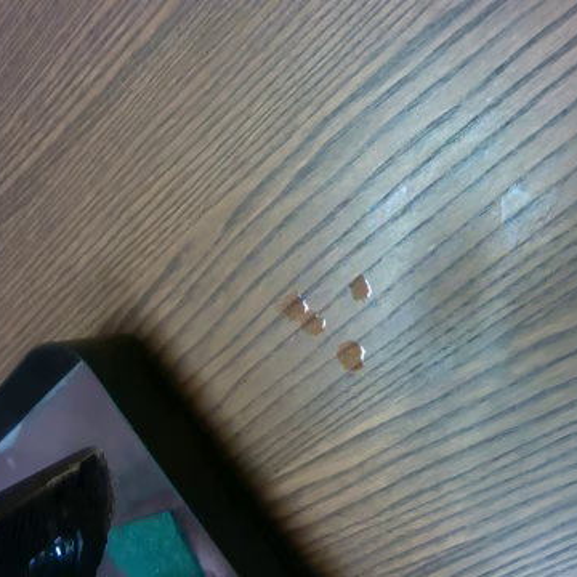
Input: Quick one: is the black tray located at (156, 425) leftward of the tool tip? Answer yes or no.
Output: yes
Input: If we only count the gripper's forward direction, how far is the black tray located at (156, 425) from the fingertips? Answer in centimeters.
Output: 12.4 cm
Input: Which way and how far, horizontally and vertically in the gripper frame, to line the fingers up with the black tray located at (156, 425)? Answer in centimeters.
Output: left 9.7 cm / down 9.1 cm
